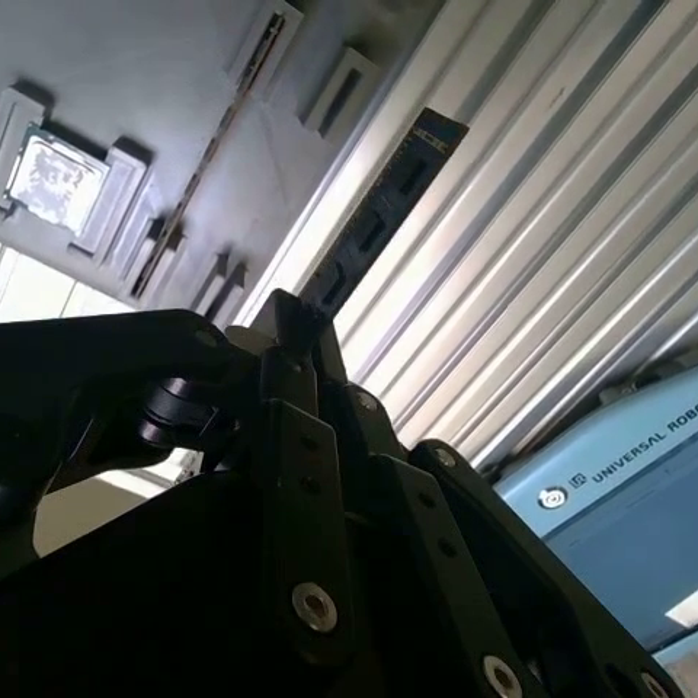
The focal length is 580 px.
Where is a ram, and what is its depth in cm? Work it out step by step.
Position in the image: (384, 202)
Edge pixels: (315, 307), (446, 118)
Span in the image = √((446 − 315)² + (307 − 118)²) = 230 px
True span ≈ 5.1 cm
Depth = focal length × true span ÷ span in the image = 580 × 5.1 ÷ 230 = 12.9 cm
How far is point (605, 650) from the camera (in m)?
0.077
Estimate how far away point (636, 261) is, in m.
0.298
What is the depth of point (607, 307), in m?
0.311
